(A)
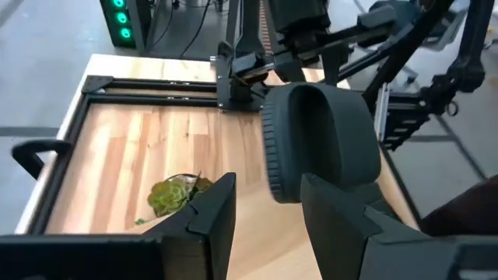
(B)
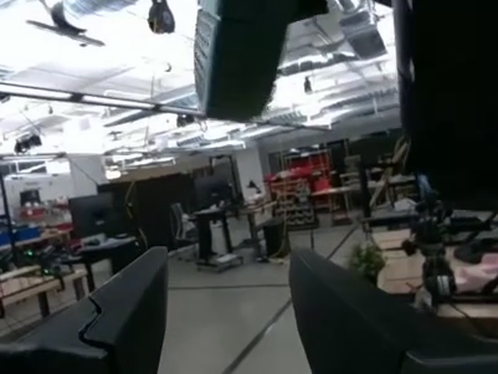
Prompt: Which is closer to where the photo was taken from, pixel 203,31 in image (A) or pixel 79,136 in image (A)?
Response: Pixel 79,136 in image (A), by the look of it.

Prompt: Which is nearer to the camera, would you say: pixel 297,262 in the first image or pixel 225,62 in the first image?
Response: Pixel 297,262 in the first image is nearer the lens.

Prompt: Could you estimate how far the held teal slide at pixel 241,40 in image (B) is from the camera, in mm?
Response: I'd say 169 millimeters.

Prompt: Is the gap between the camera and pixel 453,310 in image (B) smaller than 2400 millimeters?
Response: yes

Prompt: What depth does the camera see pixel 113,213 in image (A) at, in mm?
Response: Close to 464 millimeters.

